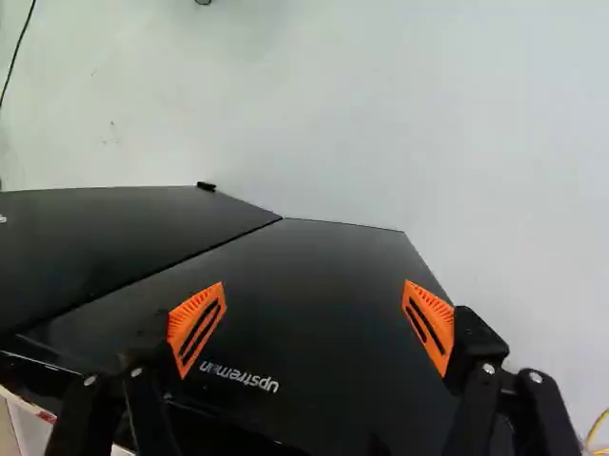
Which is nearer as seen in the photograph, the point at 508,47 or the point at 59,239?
the point at 59,239

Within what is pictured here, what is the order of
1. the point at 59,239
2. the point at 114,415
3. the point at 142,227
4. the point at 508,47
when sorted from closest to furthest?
the point at 114,415, the point at 59,239, the point at 142,227, the point at 508,47

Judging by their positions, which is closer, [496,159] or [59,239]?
[59,239]

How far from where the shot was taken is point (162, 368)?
4.36 inches

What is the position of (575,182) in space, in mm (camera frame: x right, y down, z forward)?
(820, -177, 689)

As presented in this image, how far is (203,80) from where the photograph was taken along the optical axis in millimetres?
886

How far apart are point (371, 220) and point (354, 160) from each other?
233 millimetres

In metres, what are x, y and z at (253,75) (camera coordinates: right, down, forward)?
(-0.228, -0.609, 0.836)

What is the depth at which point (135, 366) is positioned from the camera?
101 millimetres

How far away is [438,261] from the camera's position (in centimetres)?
83.6

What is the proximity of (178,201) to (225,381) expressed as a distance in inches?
26.50

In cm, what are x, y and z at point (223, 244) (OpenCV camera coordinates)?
(-20.8, 1.3, 51.4)

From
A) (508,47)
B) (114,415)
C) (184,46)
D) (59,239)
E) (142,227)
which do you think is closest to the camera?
(114,415)

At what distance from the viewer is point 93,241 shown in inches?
14.52

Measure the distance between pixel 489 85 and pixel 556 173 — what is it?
0.349m

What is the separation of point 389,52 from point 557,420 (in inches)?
37.12

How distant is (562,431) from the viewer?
3.07 inches

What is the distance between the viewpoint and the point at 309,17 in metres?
0.752

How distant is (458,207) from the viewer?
2.568 ft

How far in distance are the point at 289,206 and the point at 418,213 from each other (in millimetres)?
487

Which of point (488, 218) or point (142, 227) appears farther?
point (488, 218)

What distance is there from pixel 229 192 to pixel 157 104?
0.490 meters

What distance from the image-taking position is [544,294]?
30.54 inches
